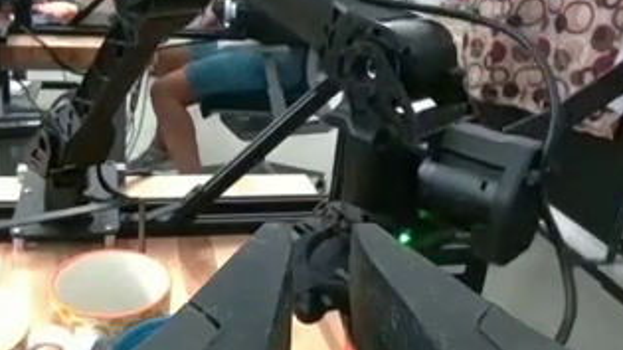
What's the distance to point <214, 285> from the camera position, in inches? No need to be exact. I'd say 3 in.
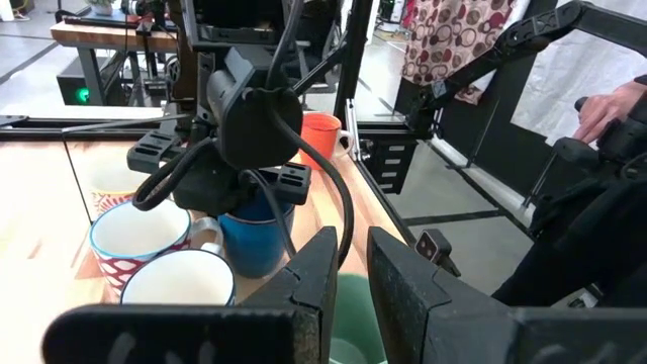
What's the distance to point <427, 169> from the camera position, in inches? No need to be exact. I'd say 107 in.
